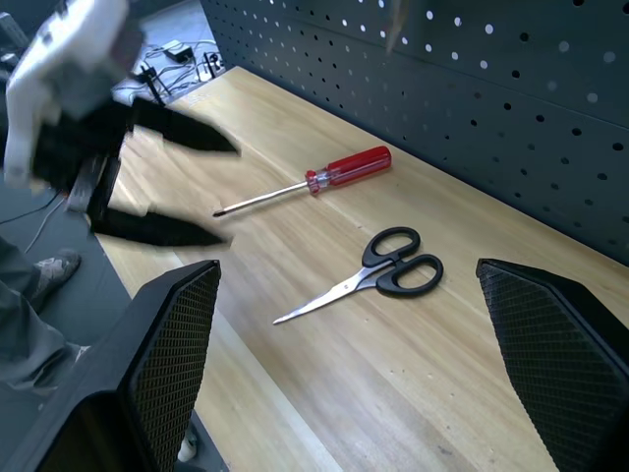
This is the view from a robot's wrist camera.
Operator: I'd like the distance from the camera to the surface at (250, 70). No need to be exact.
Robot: Approx. 57 centimeters
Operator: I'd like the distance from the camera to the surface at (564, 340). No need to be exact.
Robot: Approx. 7 centimeters
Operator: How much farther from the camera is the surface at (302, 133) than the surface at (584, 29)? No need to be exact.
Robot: Approx. 24 centimeters
